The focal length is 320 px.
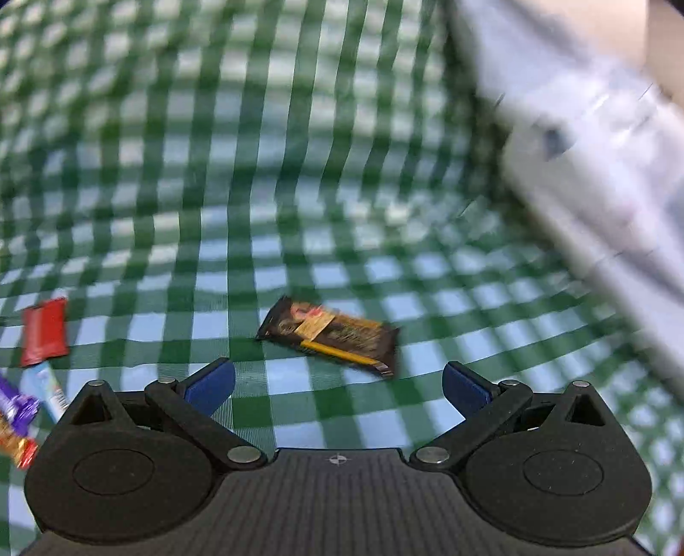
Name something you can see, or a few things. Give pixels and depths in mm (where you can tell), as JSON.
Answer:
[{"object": "pale grey-blue sheet", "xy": [589, 141], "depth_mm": 323}, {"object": "dark brown bar", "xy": [331, 333], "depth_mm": 250}, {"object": "red packet", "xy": [44, 331]}]

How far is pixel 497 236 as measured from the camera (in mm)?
414

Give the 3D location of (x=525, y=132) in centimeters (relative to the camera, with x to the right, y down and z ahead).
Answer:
(26.2, -21.6, 35.6)

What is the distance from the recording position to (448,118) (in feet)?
1.405

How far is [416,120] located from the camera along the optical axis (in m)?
0.413

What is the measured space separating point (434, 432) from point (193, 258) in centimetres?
28.6

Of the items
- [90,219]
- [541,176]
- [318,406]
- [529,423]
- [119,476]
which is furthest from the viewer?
[541,176]

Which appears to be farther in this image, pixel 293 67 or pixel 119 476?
pixel 293 67

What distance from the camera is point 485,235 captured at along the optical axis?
1.333ft

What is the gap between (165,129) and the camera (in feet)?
1.015

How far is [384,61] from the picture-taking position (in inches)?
14.48

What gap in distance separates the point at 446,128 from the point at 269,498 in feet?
1.677

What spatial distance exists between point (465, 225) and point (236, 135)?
1.052 feet

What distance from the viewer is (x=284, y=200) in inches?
15.38

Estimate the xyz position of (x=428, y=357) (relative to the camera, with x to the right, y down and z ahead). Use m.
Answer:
(0.076, 0.060, 0.260)

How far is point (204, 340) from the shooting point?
9.54 inches

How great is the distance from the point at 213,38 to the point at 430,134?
334mm

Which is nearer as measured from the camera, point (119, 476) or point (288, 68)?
point (119, 476)
